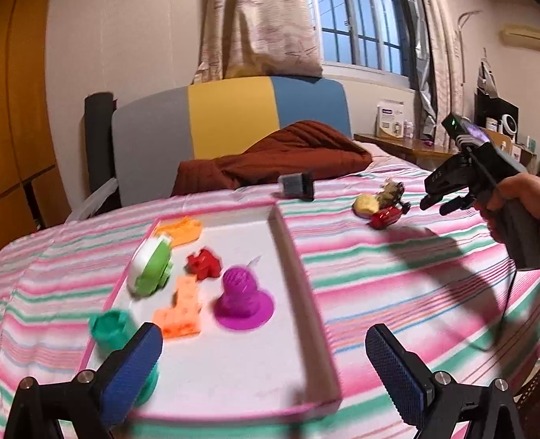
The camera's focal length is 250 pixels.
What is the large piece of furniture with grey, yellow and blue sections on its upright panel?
A bed headboard
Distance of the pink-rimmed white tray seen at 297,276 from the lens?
The distance between the lens and the pink-rimmed white tray seen at 297,276 is 9.1 inches.
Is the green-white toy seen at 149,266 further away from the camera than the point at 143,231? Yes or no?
no
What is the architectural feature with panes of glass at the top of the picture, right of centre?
A window
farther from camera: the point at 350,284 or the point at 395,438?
Given the point at 350,284 and the point at 395,438, the farther one from the lens is the point at 350,284.
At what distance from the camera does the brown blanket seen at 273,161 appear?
Seen from the camera, the brown blanket seen at 273,161 lies at a depth of 22.1 inches.
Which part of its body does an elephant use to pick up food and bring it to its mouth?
Its trunk
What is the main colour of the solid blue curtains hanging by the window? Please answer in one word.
Beige
